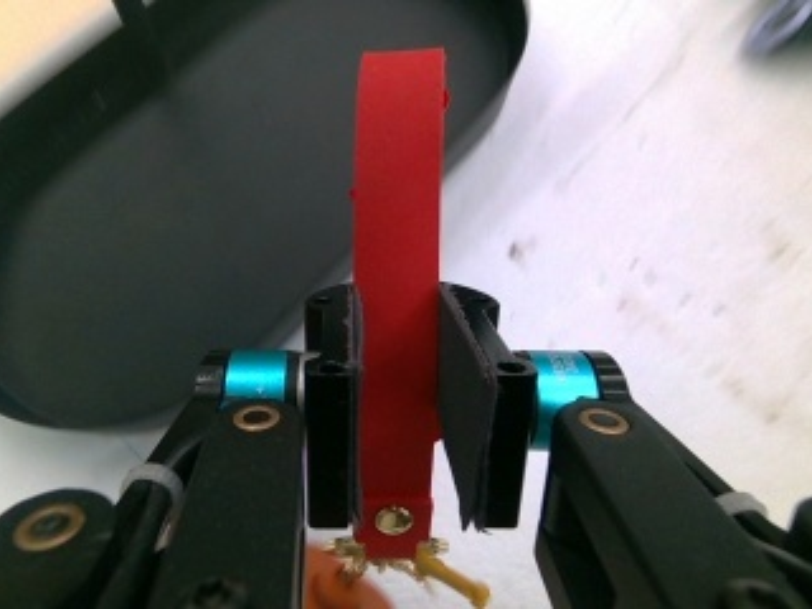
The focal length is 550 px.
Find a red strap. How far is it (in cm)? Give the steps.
Pixel: (399, 82)
Edge pixels: (390, 557), (401, 52)
Size in the image = sqrt((401 - 390)^2 + (557 - 52)^2) = 505 px
Physical size ≈ 8.7 cm
Depth = focal length * physical size / size in the image = 550 * 8.7 / 505 = 9.5 cm
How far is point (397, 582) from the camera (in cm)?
20.2
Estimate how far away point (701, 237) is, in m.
0.24
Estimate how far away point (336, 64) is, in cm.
27.2
